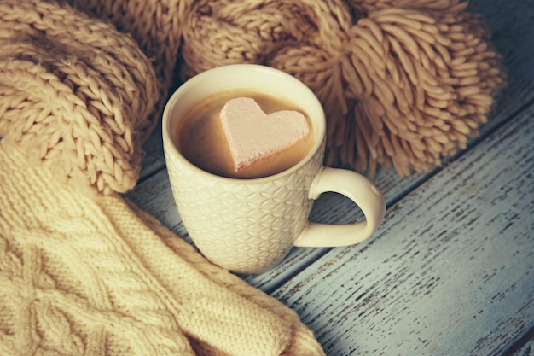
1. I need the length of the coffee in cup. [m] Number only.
0.078
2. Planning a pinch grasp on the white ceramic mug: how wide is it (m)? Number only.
0.097
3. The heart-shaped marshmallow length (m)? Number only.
0.047
